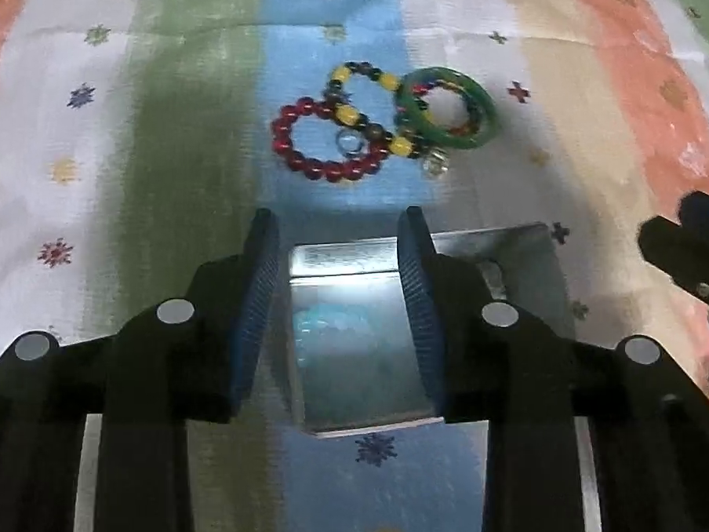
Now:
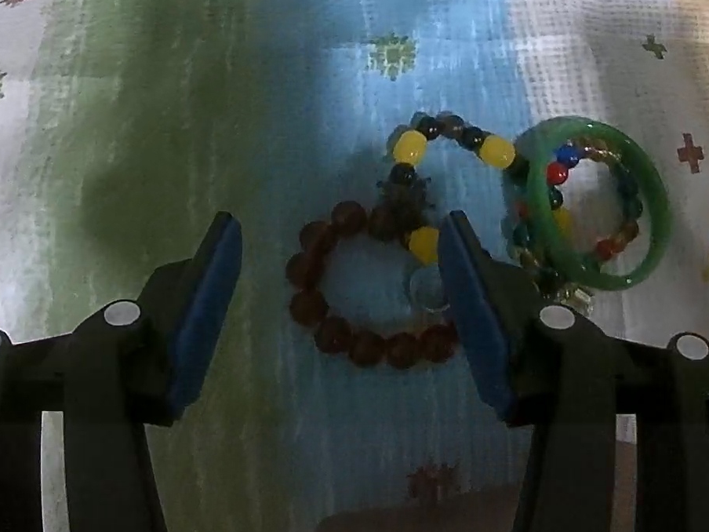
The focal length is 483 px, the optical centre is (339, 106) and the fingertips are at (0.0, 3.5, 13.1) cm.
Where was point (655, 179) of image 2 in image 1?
[488, 101]
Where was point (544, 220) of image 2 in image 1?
[416, 114]
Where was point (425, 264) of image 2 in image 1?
[347, 126]
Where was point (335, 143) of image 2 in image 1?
[300, 73]
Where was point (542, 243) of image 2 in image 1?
[415, 125]
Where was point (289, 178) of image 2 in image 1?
[275, 86]
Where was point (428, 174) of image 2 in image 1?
[351, 91]
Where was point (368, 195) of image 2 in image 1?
[317, 95]
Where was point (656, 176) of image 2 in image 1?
[490, 100]
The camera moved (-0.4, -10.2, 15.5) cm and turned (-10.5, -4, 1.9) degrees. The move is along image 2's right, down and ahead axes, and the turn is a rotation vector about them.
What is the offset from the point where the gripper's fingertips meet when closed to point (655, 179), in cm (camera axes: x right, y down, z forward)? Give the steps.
In image 1: (488, 101)
Lens distortion: too large to triangulate
Depth by eye: about 17.6 cm
Right of the camera: about 13.8 cm
Down from the camera: about 3.2 cm
Offset = (right, down, depth) - fingertips = (13.8, 3.2, 17.6) - (0.0, 3.5, 13.1) = (13.8, -0.3, 4.5) cm
Between the fingers? no
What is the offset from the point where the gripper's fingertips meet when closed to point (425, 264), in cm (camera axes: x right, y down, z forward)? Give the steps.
In image 1: (347, 126)
Lens distortion: small
Without the rotation = (347, 126) rotated by (10.5, 4, -1.9) degrees = (380, 36)
Parallax in y = 36 - 264 = -228 px
Pixels from centre = 36 - 106 = -70 px
Depth = (focal length * move down - pixels from centre * move ahead) / parallax = (483 * (-10.2) - (-70) * 15.5) / (-228) = (-4926.6 - (-1085)) / (-228) = -3841.6 / (-228) = 16.8 cm
Right of the camera: about 3.2 cm
Down from the camera: about 5.8 cm
Offset = (right, down, depth) - fingertips = (3.2, 5.8, 16.8) - (0.0, 3.5, 13.1) = (3.2, 2.3, 3.7) cm
Between the fingers? no
